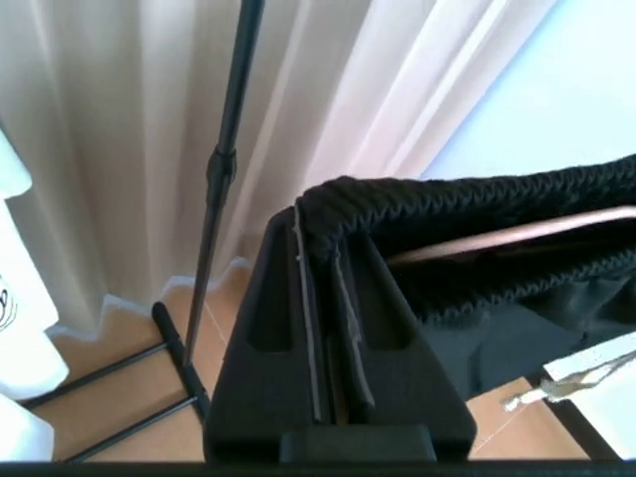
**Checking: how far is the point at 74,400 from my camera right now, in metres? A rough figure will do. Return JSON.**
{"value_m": 1.01}

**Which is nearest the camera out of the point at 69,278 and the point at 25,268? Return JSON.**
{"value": "point at 25,268"}

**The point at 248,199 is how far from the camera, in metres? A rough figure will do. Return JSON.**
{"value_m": 1.06}

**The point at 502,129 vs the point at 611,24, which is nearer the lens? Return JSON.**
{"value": "point at 611,24"}

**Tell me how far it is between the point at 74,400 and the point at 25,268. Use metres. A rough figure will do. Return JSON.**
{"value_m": 0.50}

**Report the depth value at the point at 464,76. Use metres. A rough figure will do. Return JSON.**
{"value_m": 1.13}

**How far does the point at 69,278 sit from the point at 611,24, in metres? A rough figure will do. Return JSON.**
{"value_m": 1.28}

